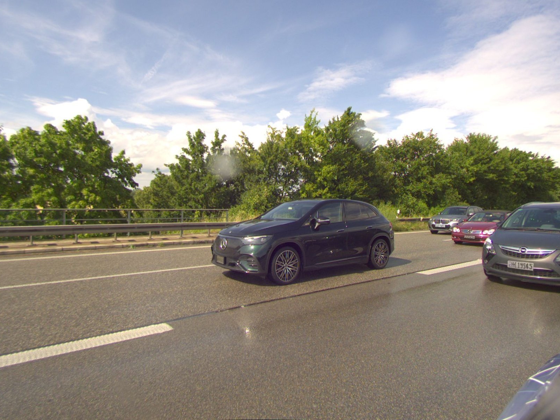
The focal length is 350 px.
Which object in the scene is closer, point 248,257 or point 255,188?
point 248,257

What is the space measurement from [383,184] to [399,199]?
203 centimetres

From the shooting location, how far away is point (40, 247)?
10.7 m

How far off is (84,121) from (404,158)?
3257 cm

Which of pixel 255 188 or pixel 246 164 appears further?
pixel 246 164

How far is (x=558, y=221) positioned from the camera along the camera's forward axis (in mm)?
8666

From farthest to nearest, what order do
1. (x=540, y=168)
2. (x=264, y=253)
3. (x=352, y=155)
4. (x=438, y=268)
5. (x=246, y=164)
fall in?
(x=540, y=168), (x=352, y=155), (x=246, y=164), (x=438, y=268), (x=264, y=253)

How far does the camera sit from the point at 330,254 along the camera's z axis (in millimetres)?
7445

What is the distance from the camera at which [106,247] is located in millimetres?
11881

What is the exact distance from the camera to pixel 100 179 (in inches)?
758

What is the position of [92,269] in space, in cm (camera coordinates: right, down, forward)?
(-432, 131, 779)

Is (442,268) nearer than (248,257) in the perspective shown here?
No

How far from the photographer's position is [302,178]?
25511mm

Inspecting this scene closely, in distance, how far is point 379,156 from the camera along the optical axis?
3407 cm

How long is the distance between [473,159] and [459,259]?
3269cm

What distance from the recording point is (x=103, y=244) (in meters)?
12.0

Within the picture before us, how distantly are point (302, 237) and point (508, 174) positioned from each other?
43.4m

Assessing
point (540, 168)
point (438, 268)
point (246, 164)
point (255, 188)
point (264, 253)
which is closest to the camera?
point (264, 253)

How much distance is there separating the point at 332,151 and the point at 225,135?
7928 millimetres

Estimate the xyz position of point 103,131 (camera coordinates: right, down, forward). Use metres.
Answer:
(-10.47, -4.47, 19.96)

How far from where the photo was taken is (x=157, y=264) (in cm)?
855

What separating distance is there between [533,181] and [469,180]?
702 inches

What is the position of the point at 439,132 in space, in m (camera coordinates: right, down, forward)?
(16.14, -7.53, 36.11)
